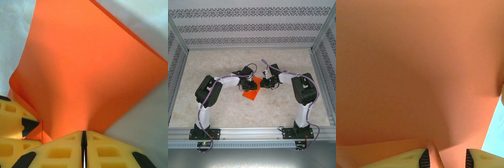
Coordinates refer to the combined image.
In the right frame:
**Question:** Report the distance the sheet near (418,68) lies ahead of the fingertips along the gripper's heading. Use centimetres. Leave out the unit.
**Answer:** 0.6

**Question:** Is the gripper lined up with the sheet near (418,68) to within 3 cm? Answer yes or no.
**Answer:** no

